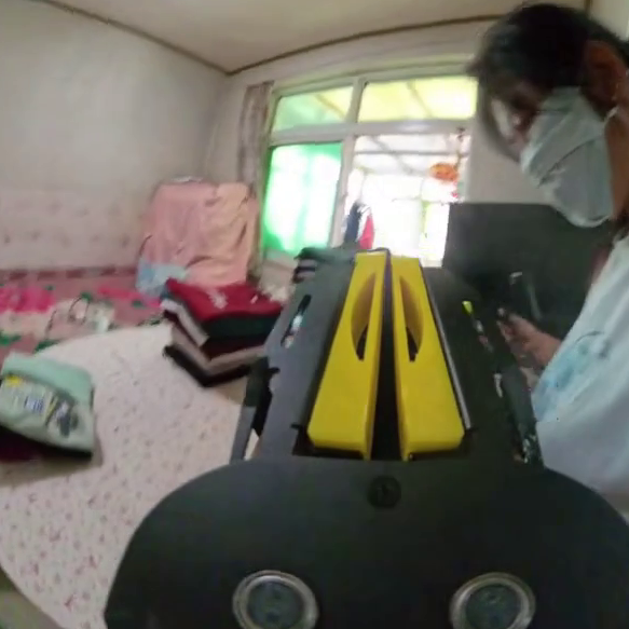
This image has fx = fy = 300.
How far from the camera would you say the surface at (285, 84) is? Round it.
I'd say 2.5 metres.
Taking the surface at (138, 338) as the closer one, how much farther is the surface at (172, 166)? Round it.
The surface at (172, 166) is farther by 1.8 metres.
If I'm looking through this camera, how far away is the surface at (447, 66)? Round it.
Maybe 1.6 metres.
I'm wondering how far the surface at (285, 84) is from the surface at (447, 66). Round it.
1.6 metres or so.
Check which of the surface at (412, 84) and the surface at (236, 147) is farther from the camera.
The surface at (236, 147), I'd say.
Distance from the surface at (134, 169) to the surface at (172, 166)? Round it.
Approximately 0.5 metres.
Could you work out the distance between the surface at (138, 338) and the surface at (236, 147)? Round it.
About 2.5 metres, straight-line.
